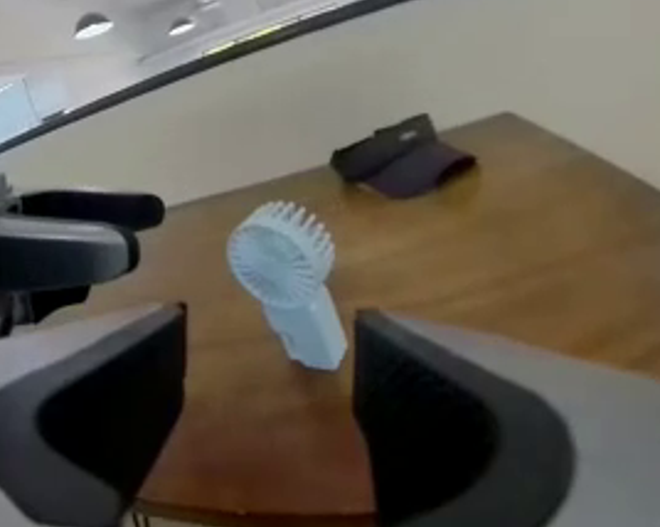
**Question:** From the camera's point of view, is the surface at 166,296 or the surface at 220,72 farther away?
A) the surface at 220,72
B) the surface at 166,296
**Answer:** A)

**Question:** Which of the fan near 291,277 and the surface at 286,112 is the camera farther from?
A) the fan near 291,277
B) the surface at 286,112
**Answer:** B)

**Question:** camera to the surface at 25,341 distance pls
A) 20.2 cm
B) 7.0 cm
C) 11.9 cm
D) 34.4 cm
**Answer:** B)

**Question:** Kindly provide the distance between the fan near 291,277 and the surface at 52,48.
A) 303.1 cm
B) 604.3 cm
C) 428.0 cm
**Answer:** B)

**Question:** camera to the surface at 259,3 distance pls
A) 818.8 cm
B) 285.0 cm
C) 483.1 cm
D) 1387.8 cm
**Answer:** C)

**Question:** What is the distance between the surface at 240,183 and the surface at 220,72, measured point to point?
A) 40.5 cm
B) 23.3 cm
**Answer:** B)

